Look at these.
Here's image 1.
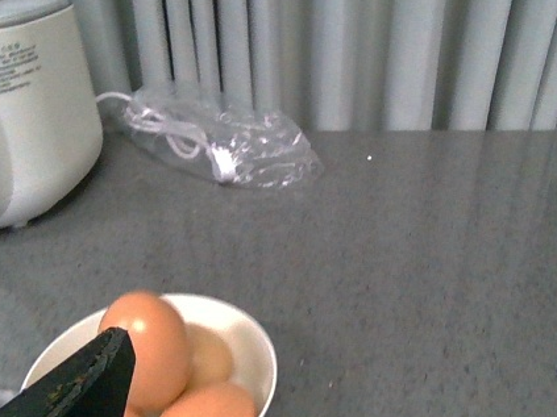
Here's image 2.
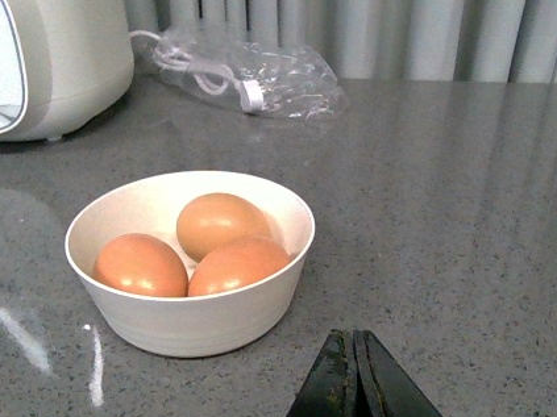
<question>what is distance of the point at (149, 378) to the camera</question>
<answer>about 23.3 cm</answer>
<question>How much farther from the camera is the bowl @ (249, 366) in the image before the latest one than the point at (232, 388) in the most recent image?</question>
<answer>4.6 cm</answer>
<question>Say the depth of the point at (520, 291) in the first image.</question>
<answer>about 37.6 cm</answer>
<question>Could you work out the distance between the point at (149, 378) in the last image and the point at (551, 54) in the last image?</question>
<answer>about 65.0 cm</answer>
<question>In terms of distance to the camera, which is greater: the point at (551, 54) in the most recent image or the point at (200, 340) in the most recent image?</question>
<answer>the point at (551, 54) in the most recent image</answer>
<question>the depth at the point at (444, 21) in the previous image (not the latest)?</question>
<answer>about 60.8 cm</answer>
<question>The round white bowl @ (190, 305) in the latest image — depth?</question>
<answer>about 20.8 cm</answer>
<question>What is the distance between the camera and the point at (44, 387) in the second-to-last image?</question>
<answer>about 8.1 cm</answer>
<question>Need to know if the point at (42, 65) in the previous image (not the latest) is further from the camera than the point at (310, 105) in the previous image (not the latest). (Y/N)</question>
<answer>N</answer>
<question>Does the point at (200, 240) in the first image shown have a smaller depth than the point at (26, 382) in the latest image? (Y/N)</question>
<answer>N</answer>
